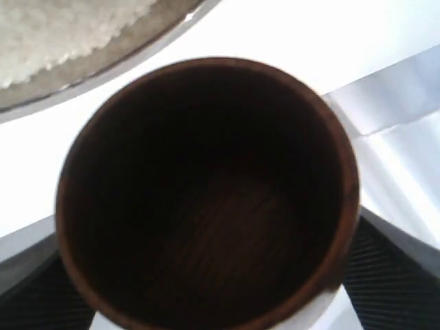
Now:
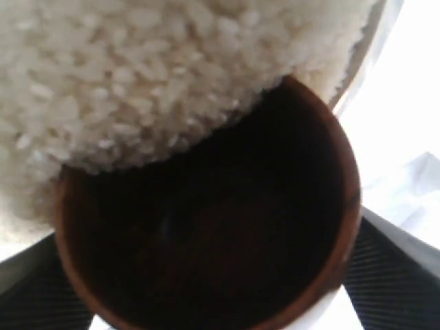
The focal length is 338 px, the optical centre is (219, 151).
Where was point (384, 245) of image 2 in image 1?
on the gripper
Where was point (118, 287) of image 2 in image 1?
on the gripper
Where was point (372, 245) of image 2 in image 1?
on the gripper
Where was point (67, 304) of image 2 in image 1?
on the gripper
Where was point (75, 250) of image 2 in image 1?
on the gripper
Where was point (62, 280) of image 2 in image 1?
on the gripper
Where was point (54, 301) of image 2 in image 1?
on the gripper
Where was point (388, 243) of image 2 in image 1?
on the gripper
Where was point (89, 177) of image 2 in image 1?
moved
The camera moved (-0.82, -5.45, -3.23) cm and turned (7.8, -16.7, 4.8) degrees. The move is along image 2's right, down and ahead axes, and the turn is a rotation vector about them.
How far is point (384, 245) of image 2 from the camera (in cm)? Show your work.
In image 1: it moves with the camera, so can't triangulate
Estimated depth ≈ 8.6 cm
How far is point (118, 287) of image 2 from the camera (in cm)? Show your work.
In image 1: it moves with the camera, so can't triangulate
Estimated depth ≈ 9.6 cm
